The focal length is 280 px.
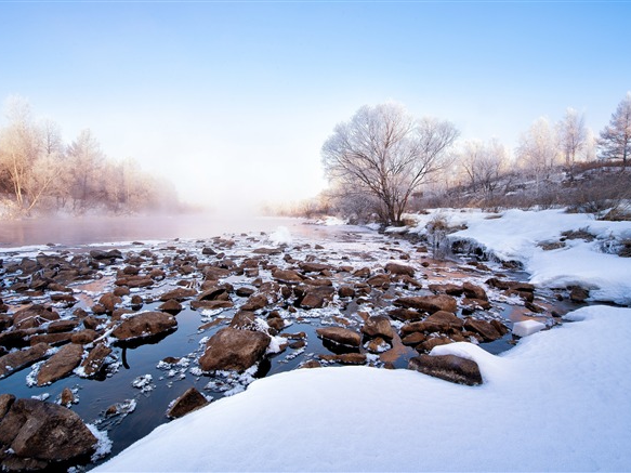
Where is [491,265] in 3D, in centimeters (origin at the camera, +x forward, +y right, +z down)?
(872, 539, 89)

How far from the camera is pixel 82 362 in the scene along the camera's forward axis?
303 cm

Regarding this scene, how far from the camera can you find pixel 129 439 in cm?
202

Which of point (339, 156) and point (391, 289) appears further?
point (339, 156)

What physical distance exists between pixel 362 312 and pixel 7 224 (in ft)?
96.4

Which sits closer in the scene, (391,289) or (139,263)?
(391,289)

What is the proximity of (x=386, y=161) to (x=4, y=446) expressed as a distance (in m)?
21.0

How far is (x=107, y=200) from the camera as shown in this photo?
43.2m

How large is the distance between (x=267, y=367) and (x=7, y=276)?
7547 mm

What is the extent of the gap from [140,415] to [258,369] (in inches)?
43.3

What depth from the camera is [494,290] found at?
19.6 ft

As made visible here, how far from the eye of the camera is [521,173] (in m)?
41.4

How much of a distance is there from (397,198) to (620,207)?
13.9 m

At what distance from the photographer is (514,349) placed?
3133 millimetres

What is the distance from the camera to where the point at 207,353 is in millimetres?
3122

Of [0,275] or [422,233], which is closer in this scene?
[0,275]

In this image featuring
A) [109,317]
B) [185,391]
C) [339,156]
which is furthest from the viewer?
[339,156]

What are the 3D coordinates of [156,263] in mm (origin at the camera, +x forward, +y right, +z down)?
(8415, -4748, 805)

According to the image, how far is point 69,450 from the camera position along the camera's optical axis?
6.07 feet

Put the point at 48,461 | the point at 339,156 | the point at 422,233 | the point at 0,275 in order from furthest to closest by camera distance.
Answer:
the point at 339,156 → the point at 422,233 → the point at 0,275 → the point at 48,461

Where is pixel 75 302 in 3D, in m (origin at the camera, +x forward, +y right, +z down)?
(4.96, -4.24, 1.16)

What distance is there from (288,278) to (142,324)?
343 cm

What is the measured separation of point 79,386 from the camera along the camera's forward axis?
266 centimetres
